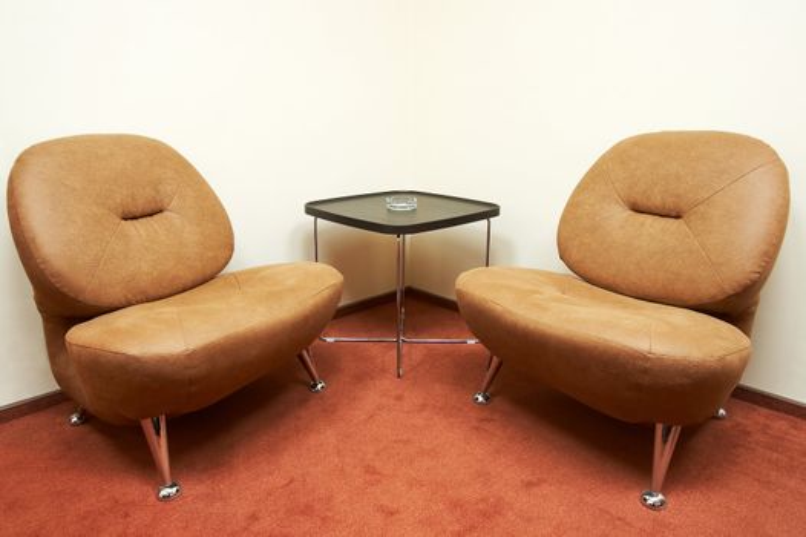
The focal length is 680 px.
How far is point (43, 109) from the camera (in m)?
1.624
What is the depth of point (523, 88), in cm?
209.4
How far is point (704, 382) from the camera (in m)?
1.261
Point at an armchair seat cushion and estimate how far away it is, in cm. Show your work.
Location: (604, 344)
Edges: (457, 295), (733, 384)
Size in pixels = sqrt((733 - 457)**2 + (384 - 295)**2) = 290 px
Real size ~ 57.6 cm
Distance = focal length * real size / size in pixels = 680 * 57.6 / 290 = 135.1 cm
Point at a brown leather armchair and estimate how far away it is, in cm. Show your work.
Location: (644, 283)
Edges: (484, 402), (763, 144)
Size in pixels = sqrt((763 - 484)**2 + (402 - 144)**2) = 380 px
Real size ~ 84.6 cm
Distance = focal length * real size / size in pixels = 680 * 84.6 / 380 = 151.4 cm
